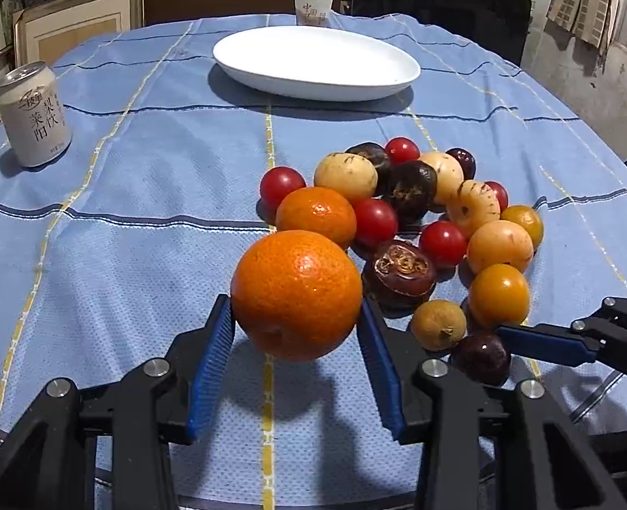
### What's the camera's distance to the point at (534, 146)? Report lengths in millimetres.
It's roughly 334 millimetres from the lens.

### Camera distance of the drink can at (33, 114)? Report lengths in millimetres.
Estimated at 196 millimetres.

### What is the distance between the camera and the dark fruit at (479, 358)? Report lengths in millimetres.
Its depth is about 143 millimetres.

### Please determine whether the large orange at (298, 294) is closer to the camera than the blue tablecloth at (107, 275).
yep

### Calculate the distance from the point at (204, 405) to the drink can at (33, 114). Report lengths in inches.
It comes to 11.3 inches.

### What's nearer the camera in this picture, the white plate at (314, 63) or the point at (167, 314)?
The point at (167, 314) is closest.

